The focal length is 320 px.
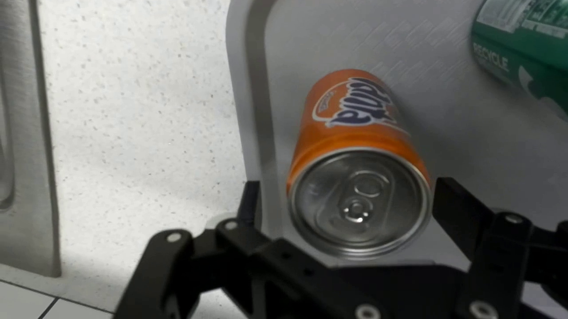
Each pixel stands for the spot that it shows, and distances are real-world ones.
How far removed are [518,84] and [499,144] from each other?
82 millimetres

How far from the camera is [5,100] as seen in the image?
0.810 feet

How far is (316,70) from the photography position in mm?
204

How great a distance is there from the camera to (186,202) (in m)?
0.275

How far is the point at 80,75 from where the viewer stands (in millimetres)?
229

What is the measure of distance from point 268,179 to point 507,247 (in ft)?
0.547

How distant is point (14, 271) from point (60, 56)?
0.899 feet

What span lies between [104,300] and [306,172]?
35.4 cm

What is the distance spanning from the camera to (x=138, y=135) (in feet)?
0.813

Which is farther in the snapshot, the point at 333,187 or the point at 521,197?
the point at 521,197

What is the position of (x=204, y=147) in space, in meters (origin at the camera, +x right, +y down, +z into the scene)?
(-0.063, -0.006, 0.246)

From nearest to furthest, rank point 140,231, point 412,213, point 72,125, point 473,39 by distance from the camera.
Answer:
1. point 412,213
2. point 473,39
3. point 72,125
4. point 140,231

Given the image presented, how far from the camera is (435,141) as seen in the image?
21.7 cm

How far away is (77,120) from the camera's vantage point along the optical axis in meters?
0.248

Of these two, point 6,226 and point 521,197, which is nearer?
point 521,197

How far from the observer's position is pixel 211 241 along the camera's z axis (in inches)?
4.51

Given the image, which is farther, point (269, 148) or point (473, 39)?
point (269, 148)

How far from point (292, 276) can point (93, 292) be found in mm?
369

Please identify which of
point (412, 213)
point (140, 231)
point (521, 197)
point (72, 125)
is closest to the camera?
point (412, 213)

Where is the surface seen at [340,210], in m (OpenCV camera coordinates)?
(0.021, 0.022, 0.129)

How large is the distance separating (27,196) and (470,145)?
36.6 cm

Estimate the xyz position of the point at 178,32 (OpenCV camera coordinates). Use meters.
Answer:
(-0.069, -0.078, 0.205)

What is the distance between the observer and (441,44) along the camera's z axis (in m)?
0.187
